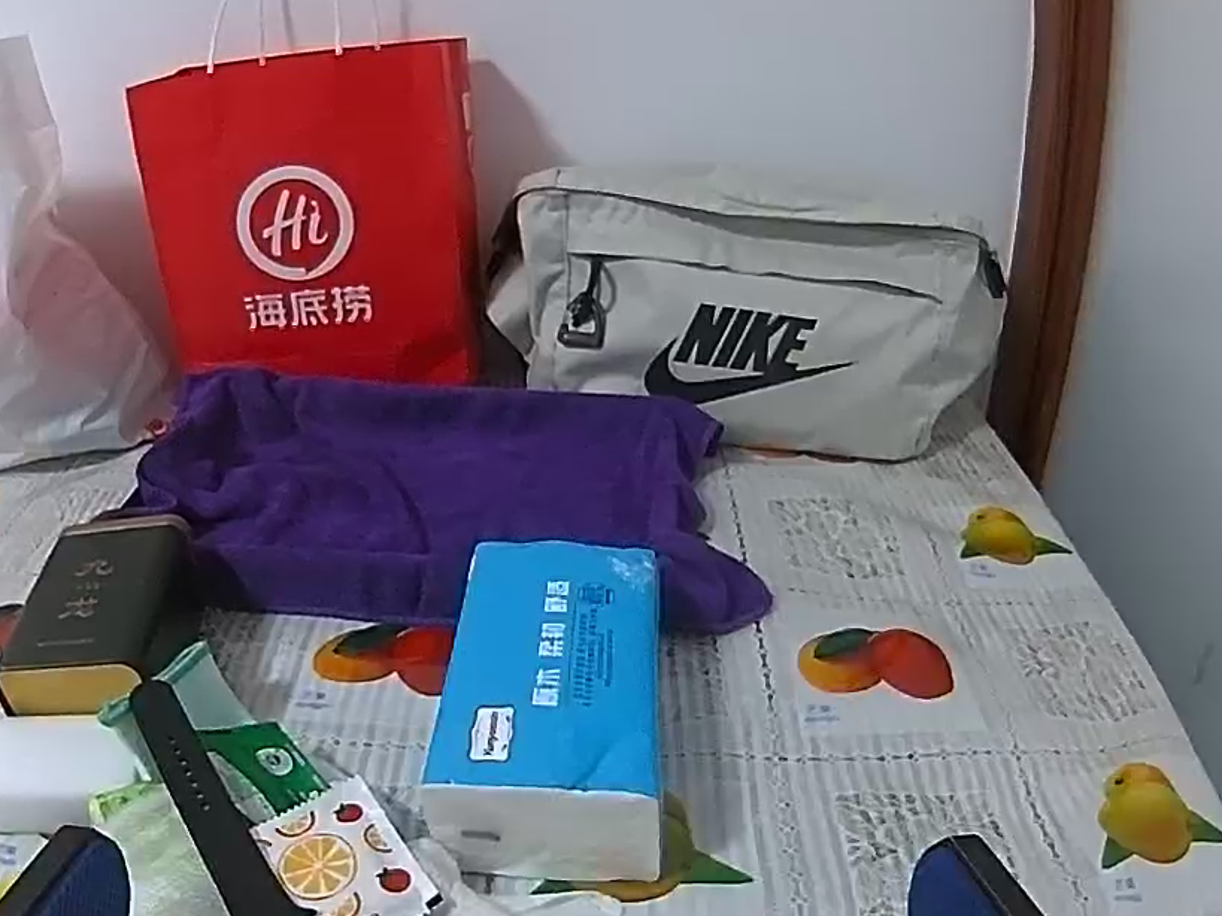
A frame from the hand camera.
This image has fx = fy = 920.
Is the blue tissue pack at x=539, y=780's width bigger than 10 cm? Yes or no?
no
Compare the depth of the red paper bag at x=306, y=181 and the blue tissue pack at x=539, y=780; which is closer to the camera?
the blue tissue pack
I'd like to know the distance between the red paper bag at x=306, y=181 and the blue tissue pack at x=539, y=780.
45.6 cm
